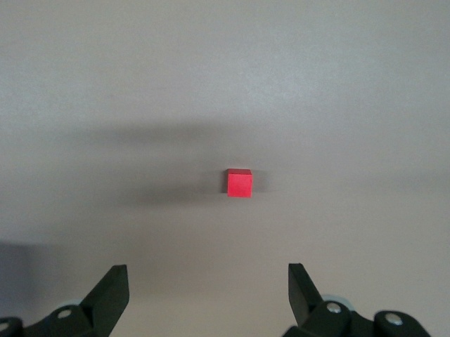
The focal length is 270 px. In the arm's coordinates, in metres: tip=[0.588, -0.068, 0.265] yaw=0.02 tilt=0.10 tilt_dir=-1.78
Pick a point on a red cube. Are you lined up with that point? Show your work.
Red cube: at (240, 178)
Where the gripper would land: (221, 170)
Gap right in the picture ≈ 0.028 m
Gap up in the picture ≈ -0.005 m
Picture right, in the arm's axes = (cos(yaw), sin(yaw)) = (cos(0.02), sin(0.02)) = (1.000, 0.020)
Picture up, in the arm's axes = (-sin(yaw), cos(yaw)) = (-0.020, 1.000)
Move = gap right × picture right + gap up × picture up = 0.028 × (1.000, 0.020) + (-0.005) × (-0.020, 1.000) = (0.028, -0.004) m
New position = tip + move = (0.588, -0.068) + (0.028, -0.004) = (0.616, -0.072) m
Distance to move = √(0.028² + (-0.004)²) = 0.028 m
Lined up (within 0.02 m)? 0.028 ≥ 0.02, so no
